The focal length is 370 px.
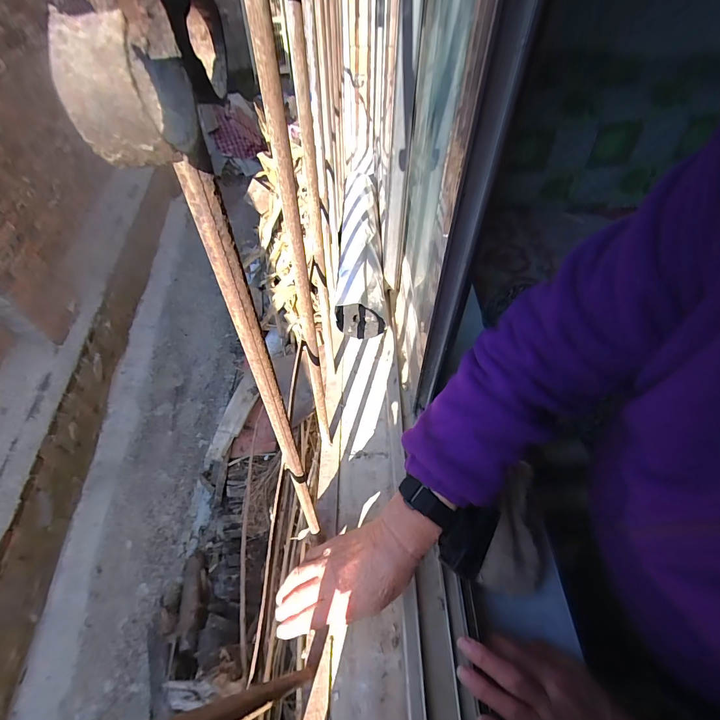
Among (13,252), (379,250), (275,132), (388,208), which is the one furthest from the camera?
(13,252)

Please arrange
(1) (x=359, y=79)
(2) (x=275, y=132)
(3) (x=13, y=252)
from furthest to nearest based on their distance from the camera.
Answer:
(3) (x=13, y=252), (1) (x=359, y=79), (2) (x=275, y=132)

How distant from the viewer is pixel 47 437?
73.42 inches

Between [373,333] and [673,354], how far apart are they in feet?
1.398

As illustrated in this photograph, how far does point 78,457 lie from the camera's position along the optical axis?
6.616 feet

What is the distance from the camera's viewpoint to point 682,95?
128.4 centimetres

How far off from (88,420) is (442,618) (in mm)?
2436

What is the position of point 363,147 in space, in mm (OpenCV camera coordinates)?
(12, -684, 1177)

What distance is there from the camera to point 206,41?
0.373 feet

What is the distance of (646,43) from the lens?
1.164 metres

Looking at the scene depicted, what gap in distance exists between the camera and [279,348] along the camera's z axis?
1981 mm

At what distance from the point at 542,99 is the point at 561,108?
102 mm

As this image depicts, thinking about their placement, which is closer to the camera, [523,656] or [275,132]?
[275,132]

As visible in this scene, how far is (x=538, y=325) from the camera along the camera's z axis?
0.304 metres

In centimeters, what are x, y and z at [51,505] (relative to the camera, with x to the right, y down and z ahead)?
(-150.3, 70.9, 178.3)

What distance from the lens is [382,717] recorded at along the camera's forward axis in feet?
1.187

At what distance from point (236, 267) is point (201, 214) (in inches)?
0.92

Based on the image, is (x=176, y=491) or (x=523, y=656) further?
(x=176, y=491)

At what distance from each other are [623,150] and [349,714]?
187.1 centimetres

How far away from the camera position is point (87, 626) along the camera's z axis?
66.75 inches

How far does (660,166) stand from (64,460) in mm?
3058

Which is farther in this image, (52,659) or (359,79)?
(52,659)

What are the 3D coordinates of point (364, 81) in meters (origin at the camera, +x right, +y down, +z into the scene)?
(0.014, -0.814, 1.067)
